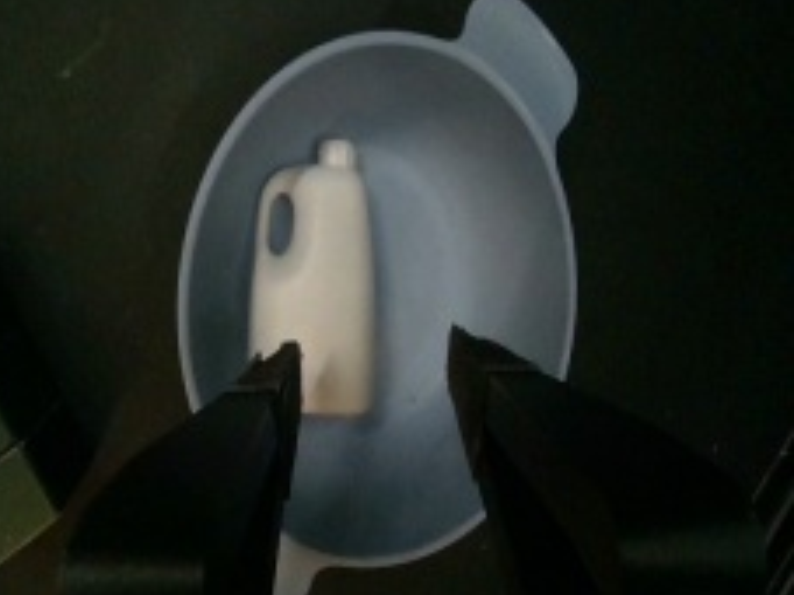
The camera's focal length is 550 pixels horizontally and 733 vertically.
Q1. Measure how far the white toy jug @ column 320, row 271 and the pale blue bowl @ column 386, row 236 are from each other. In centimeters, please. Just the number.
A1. 3.6

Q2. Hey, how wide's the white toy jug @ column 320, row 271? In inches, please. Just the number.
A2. 1.6

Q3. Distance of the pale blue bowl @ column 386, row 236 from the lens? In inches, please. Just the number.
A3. 8.1

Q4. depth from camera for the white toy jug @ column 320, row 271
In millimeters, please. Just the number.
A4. 180

